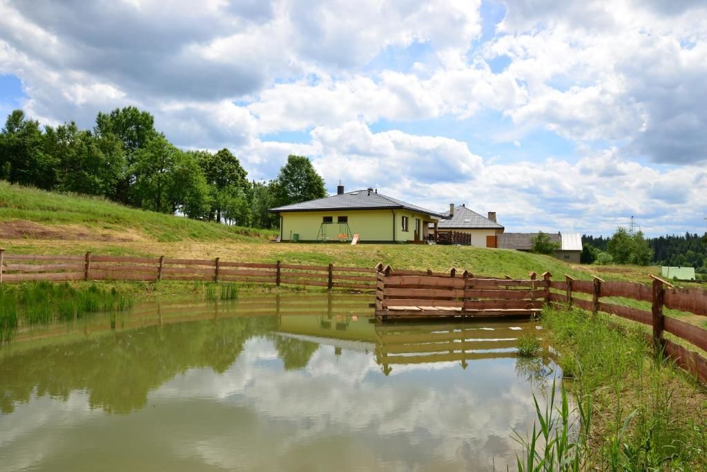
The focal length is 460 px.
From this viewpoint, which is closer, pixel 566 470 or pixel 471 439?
pixel 566 470

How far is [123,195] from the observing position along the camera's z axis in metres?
57.5

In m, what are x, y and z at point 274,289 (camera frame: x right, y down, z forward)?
(-3.31, 2.26, 19.17)

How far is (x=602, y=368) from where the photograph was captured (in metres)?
5.98

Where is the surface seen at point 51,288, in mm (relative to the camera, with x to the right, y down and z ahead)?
(-8981, 1560, 13602)

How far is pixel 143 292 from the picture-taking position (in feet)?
53.8

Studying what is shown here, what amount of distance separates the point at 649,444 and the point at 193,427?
405cm

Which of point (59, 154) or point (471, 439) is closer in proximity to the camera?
point (471, 439)

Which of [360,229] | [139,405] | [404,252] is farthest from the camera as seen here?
[360,229]

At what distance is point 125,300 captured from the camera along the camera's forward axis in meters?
13.5

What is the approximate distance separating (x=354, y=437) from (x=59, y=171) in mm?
57858

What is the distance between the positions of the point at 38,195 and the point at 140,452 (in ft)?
113

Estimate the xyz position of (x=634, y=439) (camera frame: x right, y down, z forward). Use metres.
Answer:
(2.31, 1.67, 3.75)

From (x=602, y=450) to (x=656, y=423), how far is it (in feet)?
1.87

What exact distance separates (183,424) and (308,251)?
22204 millimetres

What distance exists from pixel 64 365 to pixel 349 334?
5.47 m

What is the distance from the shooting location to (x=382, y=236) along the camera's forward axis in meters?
35.1

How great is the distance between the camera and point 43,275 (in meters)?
15.2

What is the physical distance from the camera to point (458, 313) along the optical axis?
12383 mm

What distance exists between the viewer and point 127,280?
1741 centimetres

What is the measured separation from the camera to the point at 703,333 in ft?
16.9

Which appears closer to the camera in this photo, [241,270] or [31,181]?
[241,270]

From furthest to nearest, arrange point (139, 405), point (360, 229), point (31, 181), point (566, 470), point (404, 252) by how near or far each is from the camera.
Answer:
point (31, 181), point (360, 229), point (404, 252), point (139, 405), point (566, 470)
